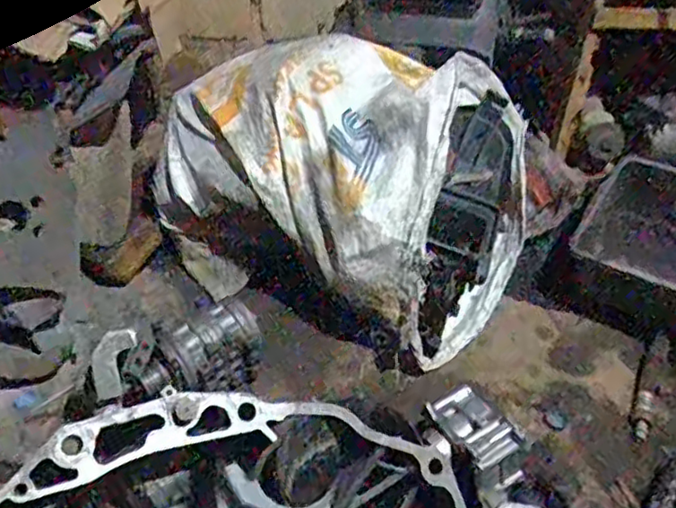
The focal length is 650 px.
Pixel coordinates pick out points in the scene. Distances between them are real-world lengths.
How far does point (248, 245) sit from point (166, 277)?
0.207m

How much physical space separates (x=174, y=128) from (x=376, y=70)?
14.66 inches

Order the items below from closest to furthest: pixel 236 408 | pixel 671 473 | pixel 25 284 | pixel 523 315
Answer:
pixel 236 408 < pixel 671 473 < pixel 25 284 < pixel 523 315

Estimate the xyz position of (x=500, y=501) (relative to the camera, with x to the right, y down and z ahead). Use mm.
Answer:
(202, 306, 801)

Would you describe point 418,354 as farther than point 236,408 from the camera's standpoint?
Yes

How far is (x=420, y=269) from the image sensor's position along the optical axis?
923 mm

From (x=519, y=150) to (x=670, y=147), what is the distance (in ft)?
1.246

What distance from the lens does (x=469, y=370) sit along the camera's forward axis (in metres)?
1.049

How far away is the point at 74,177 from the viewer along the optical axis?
3.566 feet

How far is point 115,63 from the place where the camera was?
3.569 feet

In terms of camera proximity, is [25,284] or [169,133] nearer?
[25,284]

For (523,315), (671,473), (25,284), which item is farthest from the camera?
(523,315)

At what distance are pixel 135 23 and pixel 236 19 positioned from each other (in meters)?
0.302

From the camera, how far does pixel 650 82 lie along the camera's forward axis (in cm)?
119.6

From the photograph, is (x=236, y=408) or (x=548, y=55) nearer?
(x=236, y=408)

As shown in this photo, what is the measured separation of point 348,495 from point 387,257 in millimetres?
474

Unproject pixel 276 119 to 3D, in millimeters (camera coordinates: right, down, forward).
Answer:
(-93, -203, 978)

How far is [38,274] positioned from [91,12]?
41.5cm

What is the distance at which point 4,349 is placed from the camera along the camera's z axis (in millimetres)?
963

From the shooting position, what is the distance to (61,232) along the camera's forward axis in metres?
1.071

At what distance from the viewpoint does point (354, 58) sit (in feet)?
3.443

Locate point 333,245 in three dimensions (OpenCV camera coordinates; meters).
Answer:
(-0.006, -0.013, 0.968)

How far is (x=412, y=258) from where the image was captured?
92.1cm
